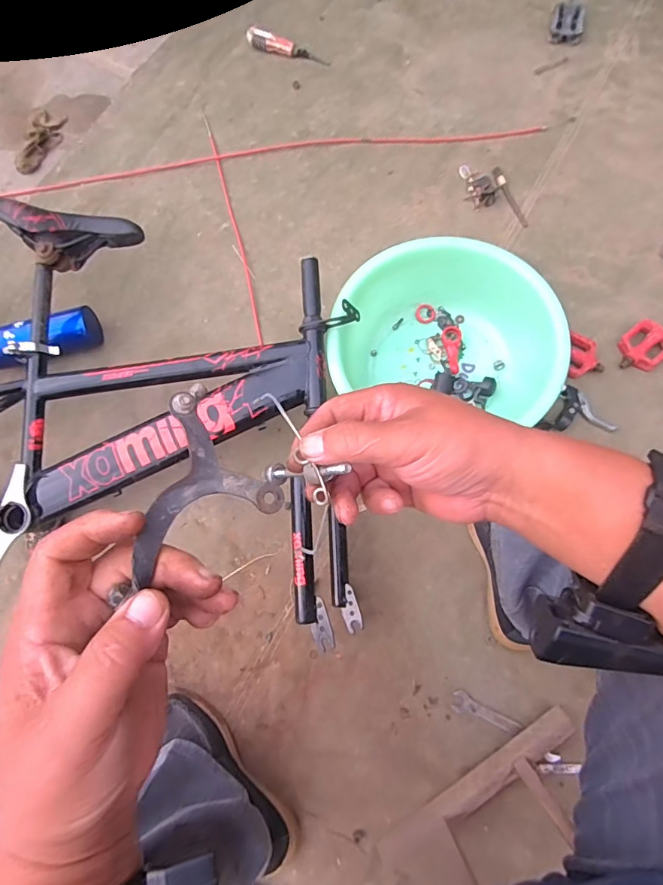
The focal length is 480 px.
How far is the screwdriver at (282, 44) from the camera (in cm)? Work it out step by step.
Edge pixels: (245, 34), (329, 64)
Actual size parallel to the image plane: about 19.0 cm
Size in pixels = sqrt((329 - 245)^2 + (64 - 34)^2) = 89 px
Depth = focal length * actual size / size in pixels = 480 * 19.0 / 89 = 102.5 cm
